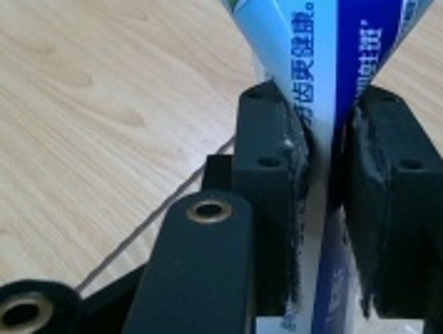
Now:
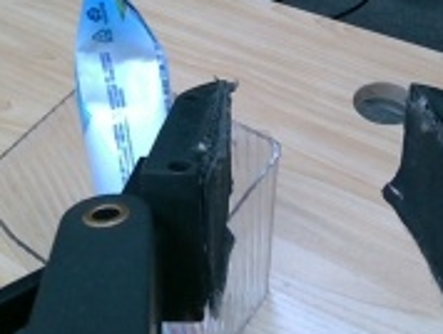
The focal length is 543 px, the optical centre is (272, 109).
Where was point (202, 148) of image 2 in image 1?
on the gripper
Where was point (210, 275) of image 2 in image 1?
on the gripper
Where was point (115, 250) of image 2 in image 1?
on the gripper
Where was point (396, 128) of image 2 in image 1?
out of view
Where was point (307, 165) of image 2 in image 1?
out of view
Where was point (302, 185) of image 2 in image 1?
out of view
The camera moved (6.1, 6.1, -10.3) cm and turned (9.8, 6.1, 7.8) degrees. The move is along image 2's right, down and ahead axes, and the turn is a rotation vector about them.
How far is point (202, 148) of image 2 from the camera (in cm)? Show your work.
Same point in image 1: it moves with the camera, so can't triangulate
Depth ≈ 8.1 cm
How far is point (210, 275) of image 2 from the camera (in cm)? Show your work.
Same point in image 1: it moves with the camera, so can't triangulate
Depth ≈ 7.9 cm
